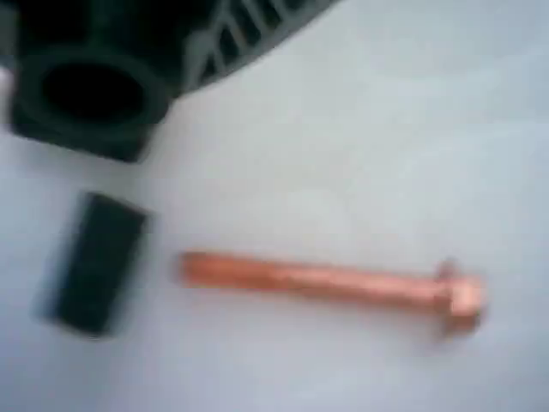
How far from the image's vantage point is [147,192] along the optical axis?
9.33 inches

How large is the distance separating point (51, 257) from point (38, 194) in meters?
0.04

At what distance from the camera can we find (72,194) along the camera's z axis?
0.23 metres

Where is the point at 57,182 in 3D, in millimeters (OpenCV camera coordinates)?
(-121, -10, 224)

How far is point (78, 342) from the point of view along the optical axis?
22.4cm

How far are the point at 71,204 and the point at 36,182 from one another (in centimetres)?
2.2

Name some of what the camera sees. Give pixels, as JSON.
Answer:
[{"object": "bare copper bolt", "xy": [326, 284]}]

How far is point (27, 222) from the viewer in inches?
8.64

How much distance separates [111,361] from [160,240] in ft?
0.25

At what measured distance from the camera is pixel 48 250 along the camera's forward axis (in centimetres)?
22.2

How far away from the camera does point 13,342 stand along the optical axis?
0.704 ft

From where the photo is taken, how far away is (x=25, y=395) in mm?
215

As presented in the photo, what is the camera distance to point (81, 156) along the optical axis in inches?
8.95

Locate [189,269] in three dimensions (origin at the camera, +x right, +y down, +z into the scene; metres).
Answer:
(-0.048, 0.041, 0.232)

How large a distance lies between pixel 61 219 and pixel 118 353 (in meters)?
0.09
